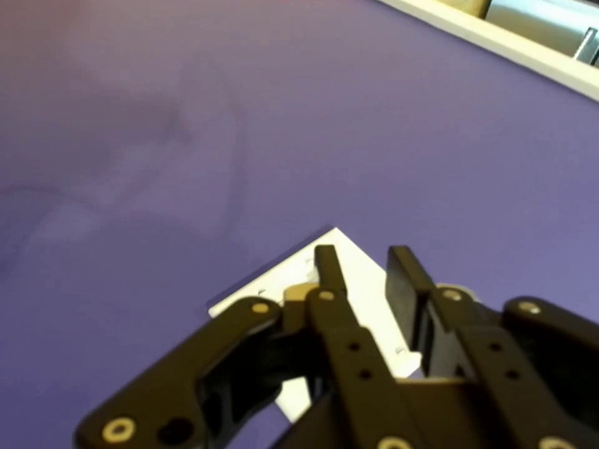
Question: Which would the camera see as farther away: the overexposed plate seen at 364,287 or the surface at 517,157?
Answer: The surface at 517,157 is the farther one.

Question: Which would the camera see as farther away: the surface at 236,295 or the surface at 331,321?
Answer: The surface at 236,295 is the farther one.

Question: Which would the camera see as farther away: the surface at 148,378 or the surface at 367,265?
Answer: The surface at 367,265 is the farther one.

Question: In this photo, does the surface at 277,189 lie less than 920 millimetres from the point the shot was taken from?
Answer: Yep.

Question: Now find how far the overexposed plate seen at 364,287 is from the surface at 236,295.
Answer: Looks like 98 millimetres.

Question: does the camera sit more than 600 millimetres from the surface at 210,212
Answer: Nope.

